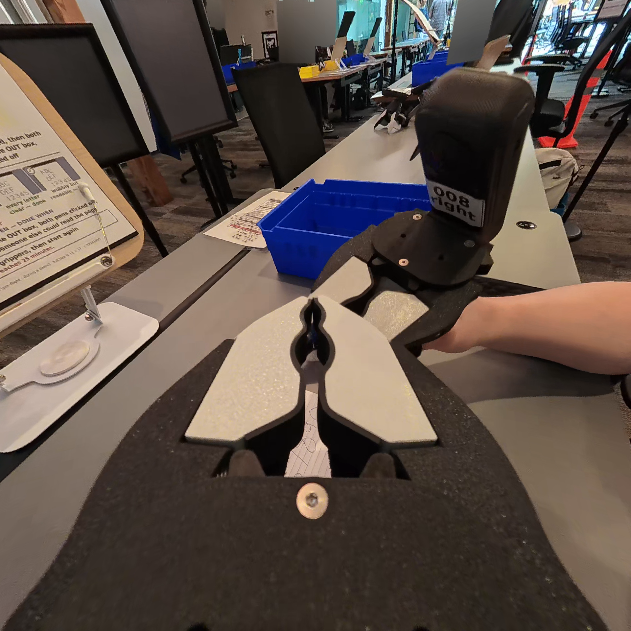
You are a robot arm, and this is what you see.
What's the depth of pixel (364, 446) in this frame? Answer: ~6.6 centimeters
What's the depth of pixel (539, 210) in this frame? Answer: ~57.6 centimeters
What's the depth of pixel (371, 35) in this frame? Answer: ~424.0 centimeters
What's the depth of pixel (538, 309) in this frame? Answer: ~25.7 centimeters
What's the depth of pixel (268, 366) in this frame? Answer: ~8.4 centimeters
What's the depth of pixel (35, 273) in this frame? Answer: ~28.1 centimeters
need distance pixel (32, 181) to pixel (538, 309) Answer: ~53.6 centimeters
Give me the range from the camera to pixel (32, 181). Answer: ~28.2 centimeters
